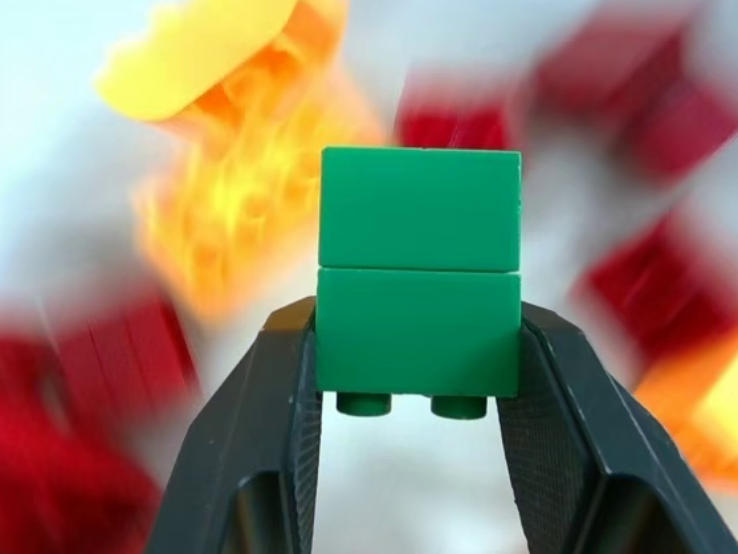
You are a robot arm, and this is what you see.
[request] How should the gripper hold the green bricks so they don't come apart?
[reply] Gently but firmly, by both sides.
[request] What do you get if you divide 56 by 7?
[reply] Eight.
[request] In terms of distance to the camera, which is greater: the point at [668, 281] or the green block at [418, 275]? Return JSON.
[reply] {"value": "point at [668, 281]"}
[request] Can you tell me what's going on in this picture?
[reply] A gripper with dark fingers is holding two stacked green bricks above a pale surface with blurry red, orange and yellow items scattered on it.
